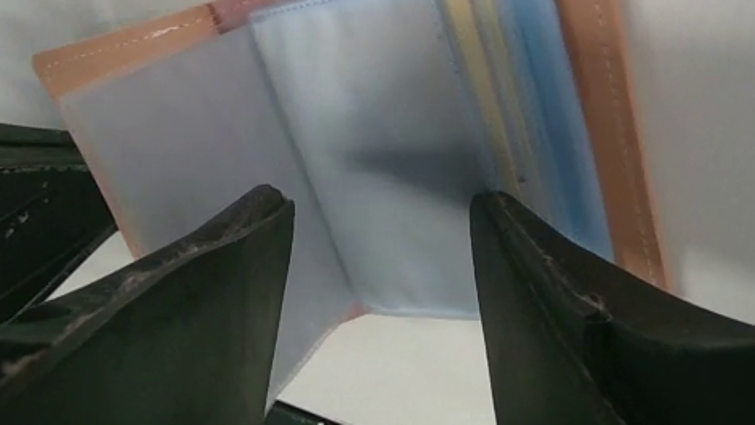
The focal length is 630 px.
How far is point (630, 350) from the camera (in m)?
0.054
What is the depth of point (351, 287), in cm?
18.5
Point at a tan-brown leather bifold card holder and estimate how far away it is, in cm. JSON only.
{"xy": [385, 84], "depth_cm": 15.1}
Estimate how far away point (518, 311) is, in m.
0.095
